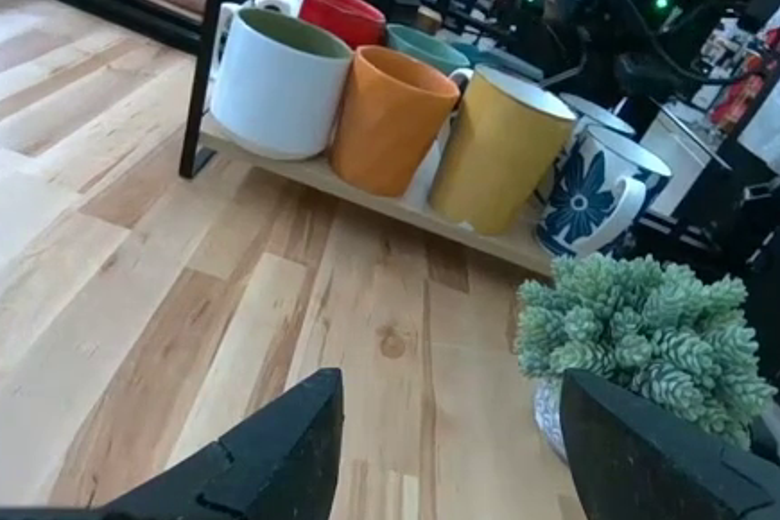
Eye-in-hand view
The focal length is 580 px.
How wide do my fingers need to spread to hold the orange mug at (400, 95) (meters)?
0.078 meters.
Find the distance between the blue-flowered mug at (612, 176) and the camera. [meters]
0.471 meters.
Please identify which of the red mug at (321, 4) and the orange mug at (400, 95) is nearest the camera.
The orange mug.
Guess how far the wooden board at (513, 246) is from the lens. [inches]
20.5 inches.
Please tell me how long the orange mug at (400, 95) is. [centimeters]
11.9 centimeters.
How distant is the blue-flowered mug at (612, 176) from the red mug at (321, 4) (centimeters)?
29.5 centimeters.
